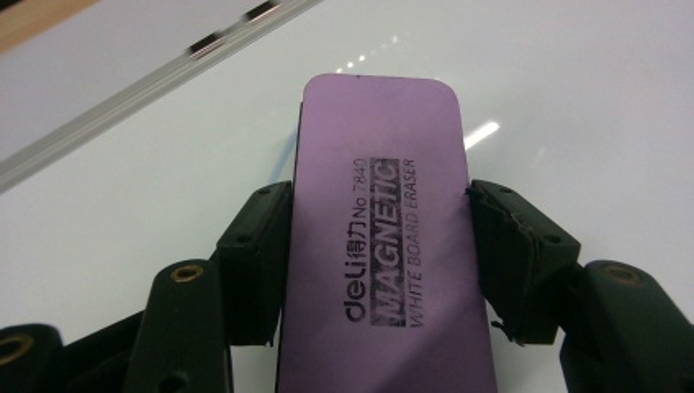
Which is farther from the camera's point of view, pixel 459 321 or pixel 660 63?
pixel 660 63

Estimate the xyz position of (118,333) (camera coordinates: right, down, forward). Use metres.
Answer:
(-0.040, 0.024, 0.062)

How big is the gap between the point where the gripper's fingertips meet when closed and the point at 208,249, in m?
0.069

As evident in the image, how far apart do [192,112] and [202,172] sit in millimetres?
35

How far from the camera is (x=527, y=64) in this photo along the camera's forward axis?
0.493 feet

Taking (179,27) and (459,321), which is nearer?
(459,321)

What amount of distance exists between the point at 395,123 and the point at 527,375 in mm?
84

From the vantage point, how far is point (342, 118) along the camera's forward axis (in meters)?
0.098

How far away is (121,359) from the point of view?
0.200 ft

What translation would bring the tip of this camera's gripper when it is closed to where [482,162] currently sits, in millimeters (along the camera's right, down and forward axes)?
(42, -20, 22)

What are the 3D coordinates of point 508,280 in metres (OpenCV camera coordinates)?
(0.034, 0.017, 0.074)

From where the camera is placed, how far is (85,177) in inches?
6.35

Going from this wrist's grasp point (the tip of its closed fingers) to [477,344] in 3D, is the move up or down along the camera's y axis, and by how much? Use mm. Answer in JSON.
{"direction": "down", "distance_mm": 25}

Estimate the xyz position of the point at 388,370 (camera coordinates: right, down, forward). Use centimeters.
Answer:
(0.9, 3.6, 7.4)

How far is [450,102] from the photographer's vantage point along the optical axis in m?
0.103

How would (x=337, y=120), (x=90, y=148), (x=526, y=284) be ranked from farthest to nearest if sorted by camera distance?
(x=90, y=148) > (x=337, y=120) > (x=526, y=284)

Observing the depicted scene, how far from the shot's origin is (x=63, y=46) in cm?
22.0

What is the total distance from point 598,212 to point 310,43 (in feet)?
0.466

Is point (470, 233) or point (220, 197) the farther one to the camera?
point (220, 197)

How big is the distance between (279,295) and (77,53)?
8.99 inches

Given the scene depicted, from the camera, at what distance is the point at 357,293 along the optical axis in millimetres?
80

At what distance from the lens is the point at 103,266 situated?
0.465ft

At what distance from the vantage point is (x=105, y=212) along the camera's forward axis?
152mm

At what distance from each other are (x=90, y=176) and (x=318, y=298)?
0.142 meters

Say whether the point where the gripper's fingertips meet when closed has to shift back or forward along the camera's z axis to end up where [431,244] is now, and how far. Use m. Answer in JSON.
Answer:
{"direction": "back", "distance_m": 0.028}

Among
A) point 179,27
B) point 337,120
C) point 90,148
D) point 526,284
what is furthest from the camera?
point 179,27

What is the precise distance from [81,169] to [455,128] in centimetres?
16.7
